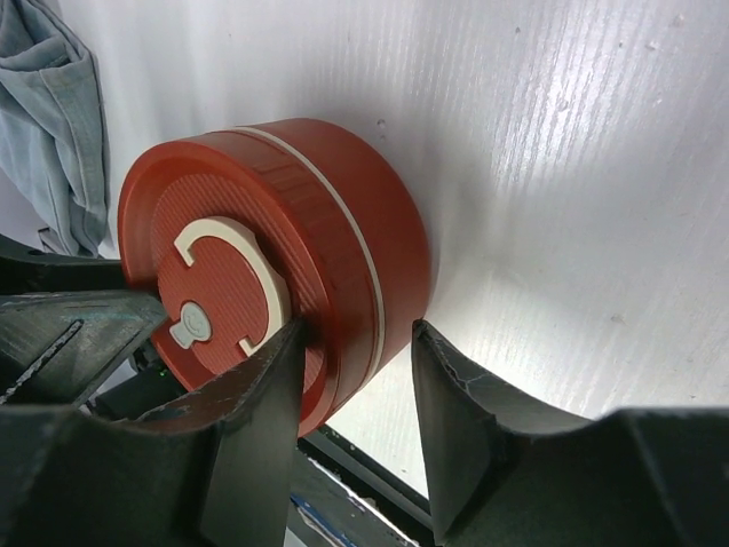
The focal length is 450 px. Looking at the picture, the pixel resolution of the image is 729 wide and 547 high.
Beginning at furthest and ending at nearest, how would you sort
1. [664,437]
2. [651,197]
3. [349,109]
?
1. [349,109]
2. [651,197]
3. [664,437]

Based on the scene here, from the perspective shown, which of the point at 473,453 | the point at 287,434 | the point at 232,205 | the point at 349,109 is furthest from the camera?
the point at 349,109

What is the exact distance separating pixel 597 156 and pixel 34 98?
335 millimetres

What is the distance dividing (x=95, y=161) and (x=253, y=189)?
10.43 inches

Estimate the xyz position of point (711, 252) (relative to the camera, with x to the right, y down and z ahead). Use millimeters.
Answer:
(90, -5, 115)

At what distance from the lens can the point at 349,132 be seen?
0.172 m

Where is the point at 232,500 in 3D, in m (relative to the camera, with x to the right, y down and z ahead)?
(-0.019, 0.033, 0.064)

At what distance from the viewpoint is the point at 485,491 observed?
59 mm

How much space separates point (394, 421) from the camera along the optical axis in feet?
0.763

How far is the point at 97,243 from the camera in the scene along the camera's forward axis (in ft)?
1.306

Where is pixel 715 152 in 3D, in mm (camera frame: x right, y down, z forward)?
(85, -29, 107)

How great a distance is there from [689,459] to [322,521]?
0.349 metres

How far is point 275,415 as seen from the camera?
84mm

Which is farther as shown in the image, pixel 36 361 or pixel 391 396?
pixel 391 396

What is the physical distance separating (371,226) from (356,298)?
25mm

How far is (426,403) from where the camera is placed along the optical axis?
4.17 inches

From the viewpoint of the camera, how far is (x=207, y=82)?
0.729 ft

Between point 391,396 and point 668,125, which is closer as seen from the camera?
point 668,125

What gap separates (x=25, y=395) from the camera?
18.4cm

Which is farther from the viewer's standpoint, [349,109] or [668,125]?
[349,109]

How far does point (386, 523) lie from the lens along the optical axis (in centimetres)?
27.8

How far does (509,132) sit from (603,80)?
2.8 cm

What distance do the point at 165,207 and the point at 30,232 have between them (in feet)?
1.685
